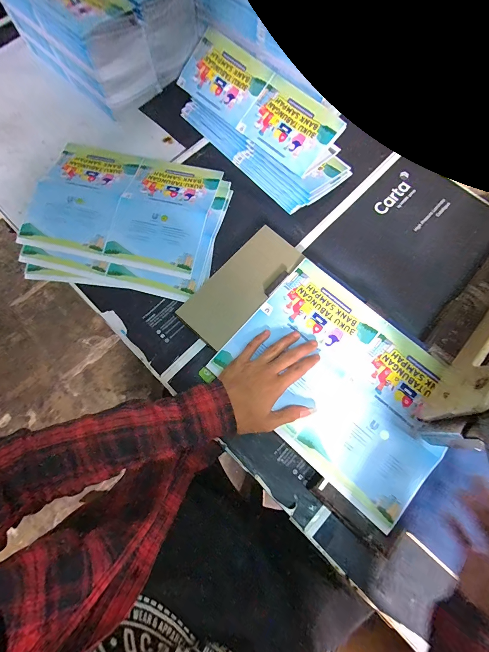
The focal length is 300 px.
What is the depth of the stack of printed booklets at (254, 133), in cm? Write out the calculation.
Edge pixels: (191, 55), (337, 186)
True span ≈ 35.1 cm
Span in the image = √((337 - 191)² + (186 - 55)²) = 196 px
Depth = focal length · true span / span in the image = 300 · 35.1 / 196 = 53.7 cm
